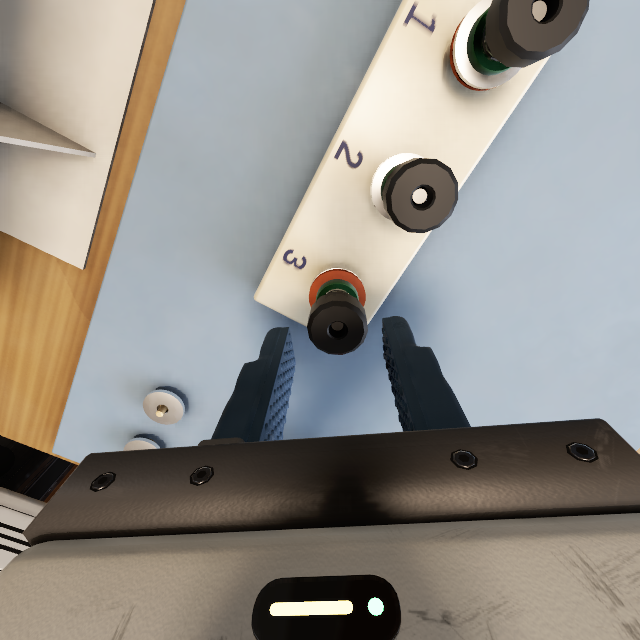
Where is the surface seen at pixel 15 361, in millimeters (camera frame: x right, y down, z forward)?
(-266, 36, 311)

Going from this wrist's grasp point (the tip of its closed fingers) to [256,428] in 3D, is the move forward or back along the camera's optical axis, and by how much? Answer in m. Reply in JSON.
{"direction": "back", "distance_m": 0.063}

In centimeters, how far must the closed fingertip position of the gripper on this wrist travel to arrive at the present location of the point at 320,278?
5.6

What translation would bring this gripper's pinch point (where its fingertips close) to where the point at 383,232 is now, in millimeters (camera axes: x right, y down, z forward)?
(32, -64, 59)

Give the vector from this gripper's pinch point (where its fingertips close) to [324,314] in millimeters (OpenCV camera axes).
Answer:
(-6, -12, 6)

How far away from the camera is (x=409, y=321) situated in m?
0.269

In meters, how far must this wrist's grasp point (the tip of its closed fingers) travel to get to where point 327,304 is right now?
0.018

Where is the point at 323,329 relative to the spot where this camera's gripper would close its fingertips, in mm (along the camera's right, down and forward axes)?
(-6, -5, 9)

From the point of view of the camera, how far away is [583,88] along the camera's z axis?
0.669 feet

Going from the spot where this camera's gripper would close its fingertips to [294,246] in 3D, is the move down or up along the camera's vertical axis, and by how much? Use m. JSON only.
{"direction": "up", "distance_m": 0.057}

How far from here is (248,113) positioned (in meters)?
0.216

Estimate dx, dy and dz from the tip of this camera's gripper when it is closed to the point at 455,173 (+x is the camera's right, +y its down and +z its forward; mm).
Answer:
(71, -95, 44)

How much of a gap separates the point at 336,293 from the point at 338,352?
0.097ft

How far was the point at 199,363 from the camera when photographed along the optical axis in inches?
11.51

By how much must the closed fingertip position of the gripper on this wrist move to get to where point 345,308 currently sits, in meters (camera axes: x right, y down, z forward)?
(0.004, -0.015, 0.004)

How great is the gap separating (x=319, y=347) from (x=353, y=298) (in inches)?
1.17

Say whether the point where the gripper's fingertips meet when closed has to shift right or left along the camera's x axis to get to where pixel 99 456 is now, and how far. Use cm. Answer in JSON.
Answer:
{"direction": "left", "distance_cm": 5.7}

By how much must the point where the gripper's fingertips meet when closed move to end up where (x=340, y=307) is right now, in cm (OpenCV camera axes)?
(0.2, -1.6, 0.4)

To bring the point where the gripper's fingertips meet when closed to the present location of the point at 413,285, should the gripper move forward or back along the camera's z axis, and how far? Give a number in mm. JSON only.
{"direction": "forward", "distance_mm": 94}

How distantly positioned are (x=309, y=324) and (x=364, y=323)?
27 mm
